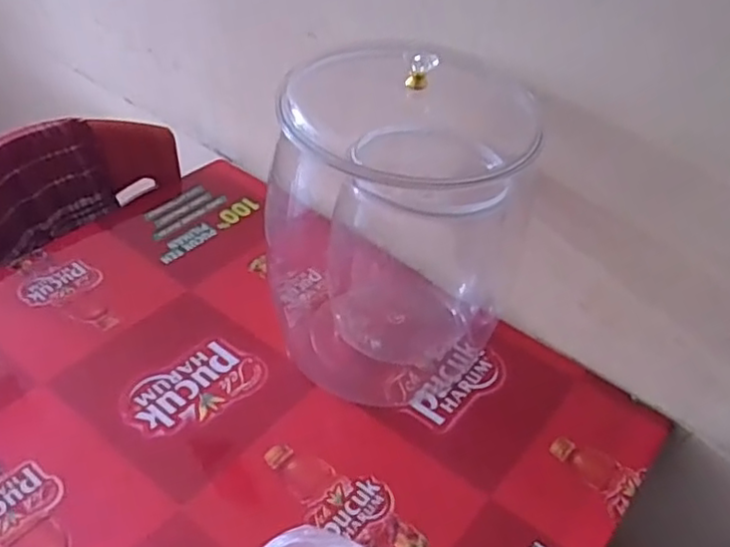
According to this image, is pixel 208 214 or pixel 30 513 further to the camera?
pixel 208 214

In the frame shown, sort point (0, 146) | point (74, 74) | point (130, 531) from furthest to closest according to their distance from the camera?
1. point (74, 74)
2. point (0, 146)
3. point (130, 531)

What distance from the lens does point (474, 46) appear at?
2.440 feet

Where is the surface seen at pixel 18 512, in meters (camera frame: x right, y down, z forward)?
(-0.341, 0.236, 0.666)

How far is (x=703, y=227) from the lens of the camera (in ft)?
2.213

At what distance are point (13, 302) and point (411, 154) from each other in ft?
1.776

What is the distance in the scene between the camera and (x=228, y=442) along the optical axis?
2.434 ft

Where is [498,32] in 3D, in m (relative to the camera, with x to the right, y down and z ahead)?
(0.143, -0.260, 0.725)

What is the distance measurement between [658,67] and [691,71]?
0.032m

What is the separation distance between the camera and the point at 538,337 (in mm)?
886

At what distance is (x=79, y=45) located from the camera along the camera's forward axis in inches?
51.89

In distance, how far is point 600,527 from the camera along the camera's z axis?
697mm

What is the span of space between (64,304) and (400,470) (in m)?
0.485

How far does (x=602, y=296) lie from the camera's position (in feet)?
2.647

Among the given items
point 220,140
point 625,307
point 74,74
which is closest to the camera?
point 625,307

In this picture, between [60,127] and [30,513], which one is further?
[60,127]

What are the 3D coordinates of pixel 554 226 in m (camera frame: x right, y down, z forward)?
(0.229, -0.056, 0.809)

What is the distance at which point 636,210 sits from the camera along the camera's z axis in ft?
2.388

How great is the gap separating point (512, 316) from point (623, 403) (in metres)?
0.175

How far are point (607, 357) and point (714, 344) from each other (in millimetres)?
135

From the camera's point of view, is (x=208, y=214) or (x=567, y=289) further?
(x=208, y=214)

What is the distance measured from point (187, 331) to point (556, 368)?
18.55 inches

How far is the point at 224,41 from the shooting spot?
3.366ft
